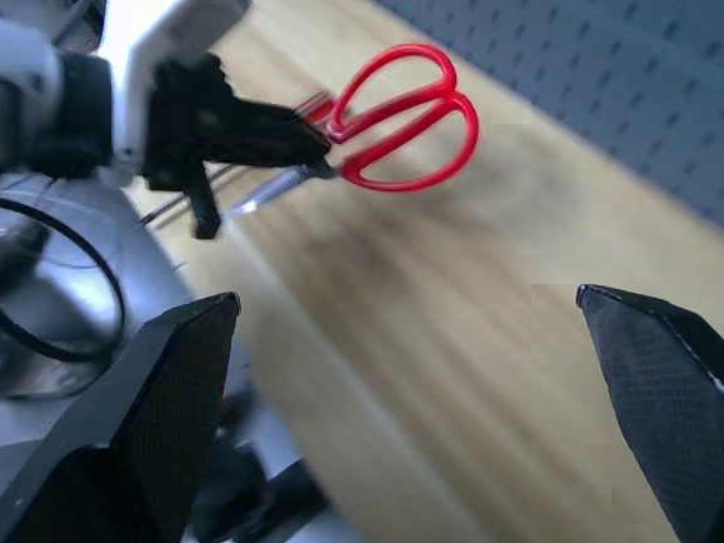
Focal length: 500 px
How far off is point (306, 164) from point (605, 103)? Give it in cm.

The actual distance between point (605, 103) and point (306, 164) is close to 19.6 centimetres.

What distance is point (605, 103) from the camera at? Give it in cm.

The estimated depth of point (605, 103) from the camera is 31.0 centimetres.

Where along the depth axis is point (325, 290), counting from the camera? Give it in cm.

Seen from the camera, point (325, 290) lies at a depth of 32.9 centimetres.

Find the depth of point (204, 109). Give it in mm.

Point (204, 109) is at a depth of 230 millimetres.

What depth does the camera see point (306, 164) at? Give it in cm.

Measured from the camera, point (306, 164) is 28.2 centimetres away.

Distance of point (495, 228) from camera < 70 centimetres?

yes

